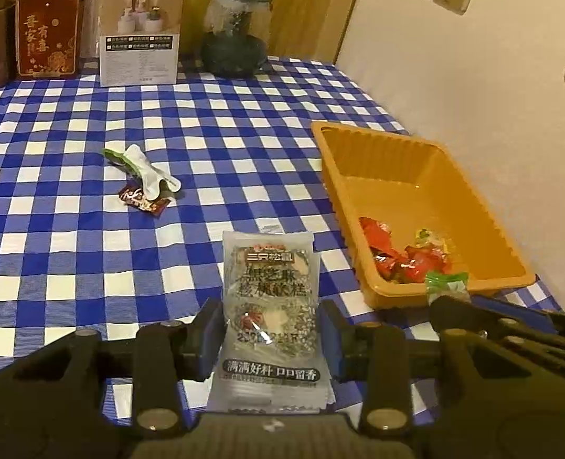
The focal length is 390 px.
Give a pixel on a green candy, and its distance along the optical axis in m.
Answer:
(446, 285), 0.196 m

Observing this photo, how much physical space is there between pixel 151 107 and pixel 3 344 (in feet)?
1.358

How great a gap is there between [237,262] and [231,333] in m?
0.030

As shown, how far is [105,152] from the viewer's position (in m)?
0.426

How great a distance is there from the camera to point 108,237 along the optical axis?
36.1cm

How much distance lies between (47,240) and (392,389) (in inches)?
14.39

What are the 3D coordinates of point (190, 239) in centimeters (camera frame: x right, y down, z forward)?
(-9.3, 1.1, 38.6)

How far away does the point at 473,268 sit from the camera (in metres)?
0.437

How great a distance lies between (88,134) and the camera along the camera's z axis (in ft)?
1.546

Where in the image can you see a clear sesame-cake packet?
(270, 320)

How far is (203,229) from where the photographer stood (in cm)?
40.0

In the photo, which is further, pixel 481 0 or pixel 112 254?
pixel 481 0

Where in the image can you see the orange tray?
[488, 221]

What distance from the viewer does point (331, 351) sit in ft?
0.372

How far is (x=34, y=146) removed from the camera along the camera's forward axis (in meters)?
0.423

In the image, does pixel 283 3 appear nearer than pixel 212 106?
No

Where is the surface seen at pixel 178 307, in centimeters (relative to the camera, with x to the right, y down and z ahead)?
(-9.0, 6.8, 32.8)

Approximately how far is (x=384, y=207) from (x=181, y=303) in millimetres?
292

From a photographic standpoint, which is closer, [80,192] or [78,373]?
[78,373]

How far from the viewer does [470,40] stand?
0.522 m
